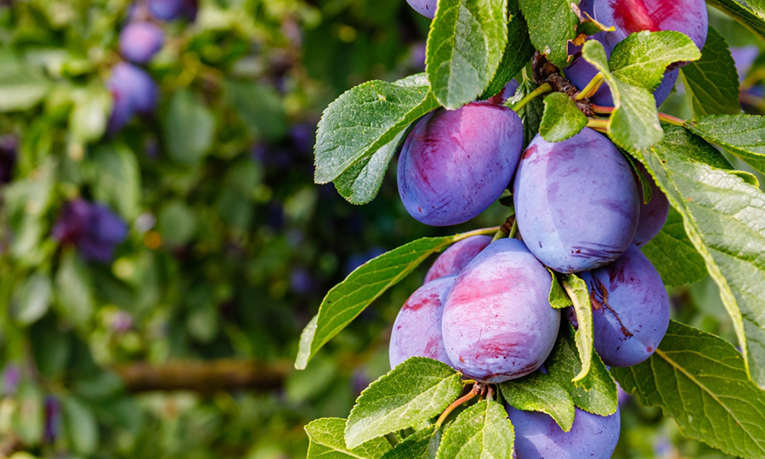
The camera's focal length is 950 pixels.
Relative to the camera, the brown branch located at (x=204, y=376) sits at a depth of 111 centimetres.
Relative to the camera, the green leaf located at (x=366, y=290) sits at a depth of 35 centimetres.
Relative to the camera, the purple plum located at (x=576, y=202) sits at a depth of 30 centimetres.
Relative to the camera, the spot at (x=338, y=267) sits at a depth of 112 centimetres.
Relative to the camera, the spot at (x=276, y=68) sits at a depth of 110 centimetres.
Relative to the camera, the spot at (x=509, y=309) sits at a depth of 30 centimetres.
